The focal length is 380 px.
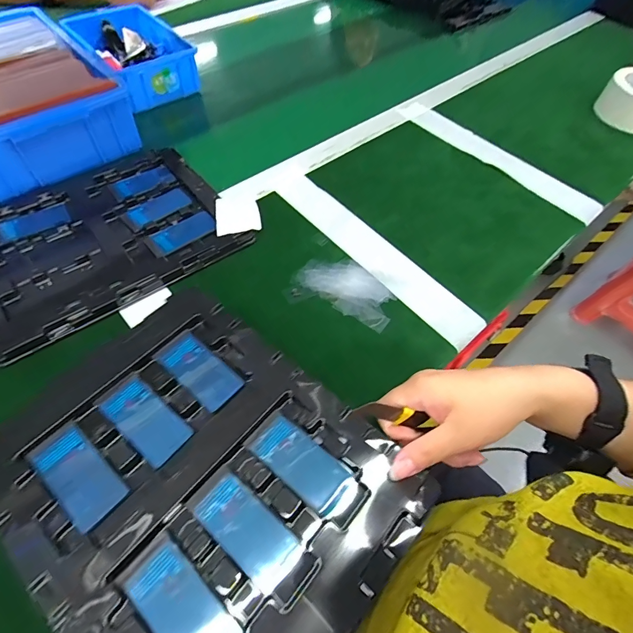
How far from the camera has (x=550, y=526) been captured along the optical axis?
216 millimetres

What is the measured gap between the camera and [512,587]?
0.649ft

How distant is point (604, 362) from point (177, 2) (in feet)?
3.322

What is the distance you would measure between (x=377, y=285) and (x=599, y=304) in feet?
3.978

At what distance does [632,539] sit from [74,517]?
12.87 inches

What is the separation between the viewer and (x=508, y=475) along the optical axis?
480mm

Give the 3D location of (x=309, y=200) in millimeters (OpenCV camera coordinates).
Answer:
(-9, -148, 489)

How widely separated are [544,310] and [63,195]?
1.460m

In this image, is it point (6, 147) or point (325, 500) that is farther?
point (6, 147)

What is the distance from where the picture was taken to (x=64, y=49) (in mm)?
512

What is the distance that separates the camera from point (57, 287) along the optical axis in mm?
392

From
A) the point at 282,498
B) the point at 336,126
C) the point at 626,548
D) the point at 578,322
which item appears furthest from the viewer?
the point at 578,322

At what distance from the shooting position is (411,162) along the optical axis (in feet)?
1.864

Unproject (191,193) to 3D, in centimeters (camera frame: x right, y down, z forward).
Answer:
(-15.5, -15.3, 47.5)

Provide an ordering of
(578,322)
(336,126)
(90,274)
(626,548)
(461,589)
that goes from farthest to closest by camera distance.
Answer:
1. (578,322)
2. (336,126)
3. (90,274)
4. (461,589)
5. (626,548)

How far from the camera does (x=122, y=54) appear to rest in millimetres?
621

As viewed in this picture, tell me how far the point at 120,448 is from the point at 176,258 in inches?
8.19

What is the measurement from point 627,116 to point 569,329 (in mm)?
832

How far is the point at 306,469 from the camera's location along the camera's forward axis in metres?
0.277

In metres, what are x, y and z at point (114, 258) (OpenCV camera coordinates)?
(-0.217, -0.062, 0.411)

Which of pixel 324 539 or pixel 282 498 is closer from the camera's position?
pixel 324 539

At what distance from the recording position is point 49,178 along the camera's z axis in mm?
466
